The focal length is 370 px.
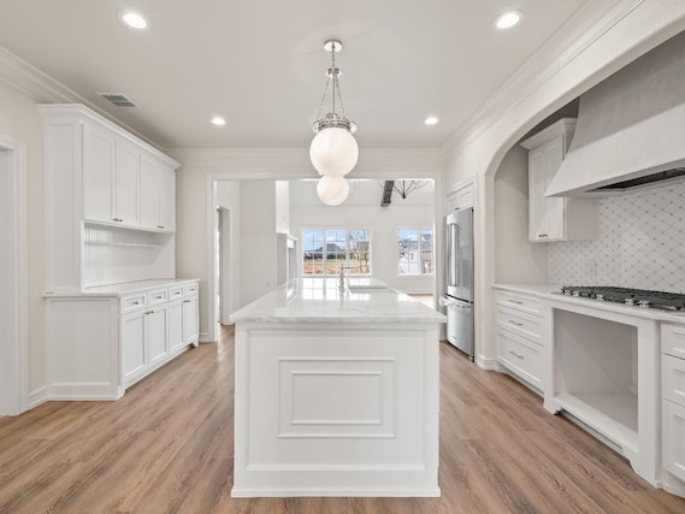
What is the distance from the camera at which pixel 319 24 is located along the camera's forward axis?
2375mm

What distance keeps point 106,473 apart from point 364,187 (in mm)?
9935

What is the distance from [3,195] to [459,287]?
4502 millimetres

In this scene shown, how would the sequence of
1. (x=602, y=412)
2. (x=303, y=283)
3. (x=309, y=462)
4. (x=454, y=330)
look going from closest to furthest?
(x=309, y=462)
(x=602, y=412)
(x=303, y=283)
(x=454, y=330)

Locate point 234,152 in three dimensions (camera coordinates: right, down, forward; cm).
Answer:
(-150, -145, 507)

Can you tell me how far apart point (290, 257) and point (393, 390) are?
827 centimetres

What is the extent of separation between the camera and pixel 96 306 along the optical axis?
10.3 feet

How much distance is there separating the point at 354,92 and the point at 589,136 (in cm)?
192

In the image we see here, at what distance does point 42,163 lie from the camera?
10.1ft

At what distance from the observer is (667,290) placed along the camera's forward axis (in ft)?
8.83

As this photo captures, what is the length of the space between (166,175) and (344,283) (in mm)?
2922

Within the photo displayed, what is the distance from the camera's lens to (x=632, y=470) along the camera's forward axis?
2109mm

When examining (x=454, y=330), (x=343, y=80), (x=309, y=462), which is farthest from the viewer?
(x=454, y=330)

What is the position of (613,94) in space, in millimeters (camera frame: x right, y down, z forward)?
(1876, -1126, 2576)

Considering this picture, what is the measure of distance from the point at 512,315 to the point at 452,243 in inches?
53.3

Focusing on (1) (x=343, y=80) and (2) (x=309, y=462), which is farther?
(1) (x=343, y=80)

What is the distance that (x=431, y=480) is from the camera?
1.88 meters

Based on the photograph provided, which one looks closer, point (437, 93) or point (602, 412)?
point (602, 412)

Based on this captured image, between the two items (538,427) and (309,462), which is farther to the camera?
(538,427)

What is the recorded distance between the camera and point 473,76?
311 centimetres

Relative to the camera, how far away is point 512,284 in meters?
3.96

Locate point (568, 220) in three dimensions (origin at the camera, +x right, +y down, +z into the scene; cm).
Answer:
(206, -33, 338)

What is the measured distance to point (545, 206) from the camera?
364cm
